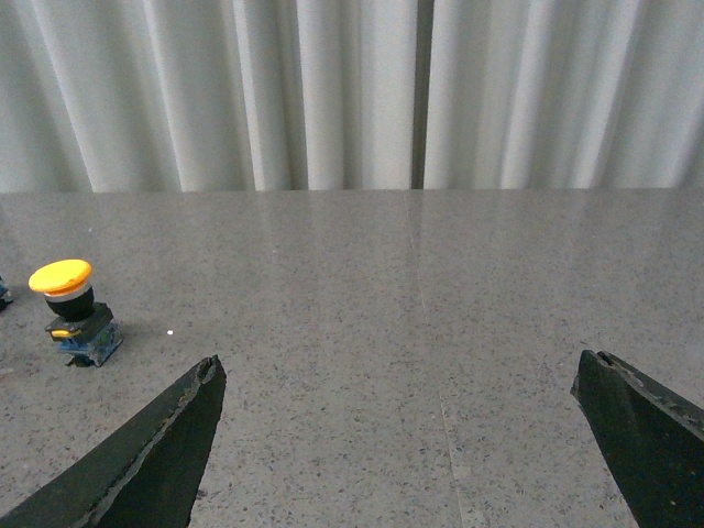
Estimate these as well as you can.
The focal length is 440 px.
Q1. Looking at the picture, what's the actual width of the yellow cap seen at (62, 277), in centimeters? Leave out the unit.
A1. 3.8

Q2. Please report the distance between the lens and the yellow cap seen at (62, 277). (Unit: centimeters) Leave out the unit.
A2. 30.0

